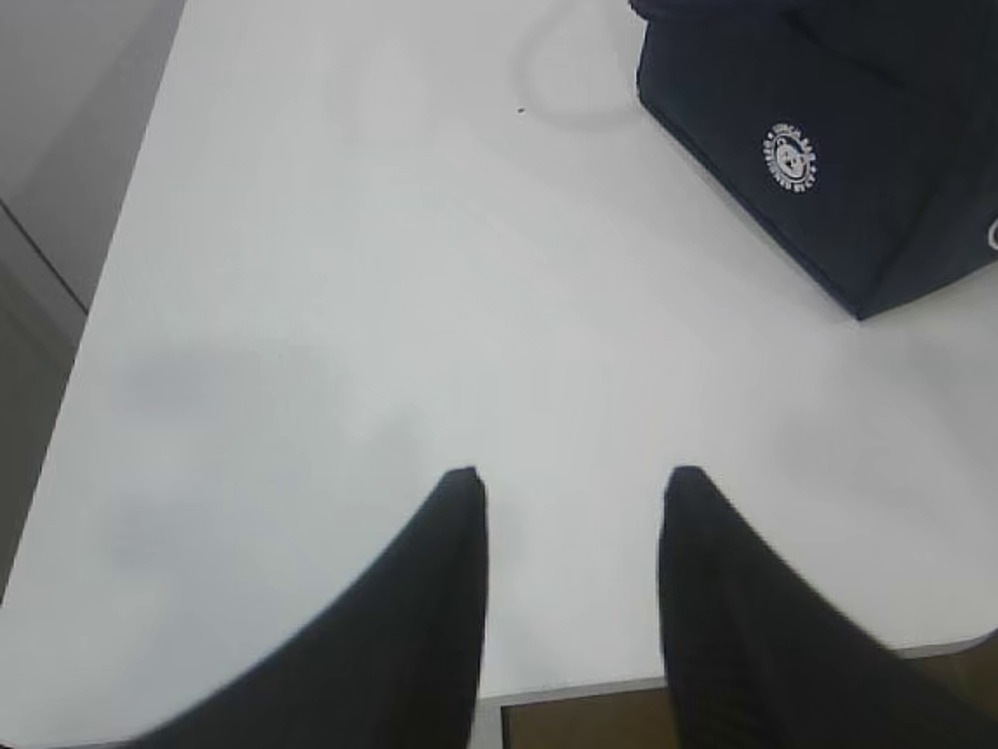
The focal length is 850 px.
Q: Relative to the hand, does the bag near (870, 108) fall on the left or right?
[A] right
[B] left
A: [A] right
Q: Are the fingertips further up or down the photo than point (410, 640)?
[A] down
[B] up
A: [B] up
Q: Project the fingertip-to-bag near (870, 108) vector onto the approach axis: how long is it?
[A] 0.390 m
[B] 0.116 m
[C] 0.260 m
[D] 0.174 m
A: [C] 0.260 m
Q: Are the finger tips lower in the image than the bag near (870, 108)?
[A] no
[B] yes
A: [B] yes
